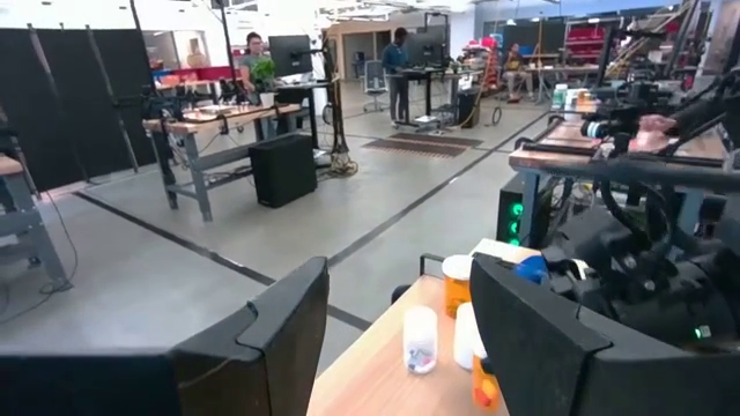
* **end effector lateral offset to the white cap at [458, 264]:** right: 92 mm
* **the white cap at [458, 264] forward offset from the gripper tips along the approach axis:** 304 mm
